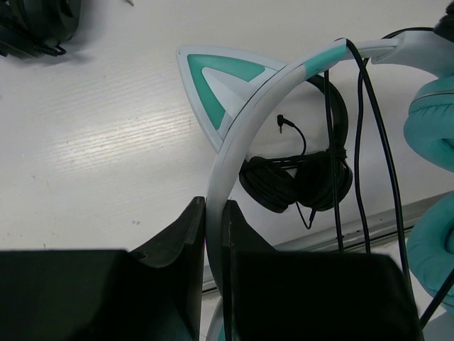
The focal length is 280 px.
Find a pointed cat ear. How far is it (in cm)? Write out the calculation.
Location: (213, 78)
Edges: (177, 50), (245, 103)
Size in the image = sqrt((245 - 177)^2 + (103 - 50)^2) = 86 px
True size ≈ 4.2 cm
Depth = focal length * true size / size in the image = 280 * 4.2 / 86 = 13.7 cm
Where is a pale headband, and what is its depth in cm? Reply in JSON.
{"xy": [242, 120], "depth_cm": 12.8}
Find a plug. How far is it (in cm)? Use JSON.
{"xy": [281, 120], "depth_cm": 33.4}
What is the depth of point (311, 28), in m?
0.335
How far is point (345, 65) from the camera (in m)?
0.345
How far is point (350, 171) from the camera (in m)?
0.308
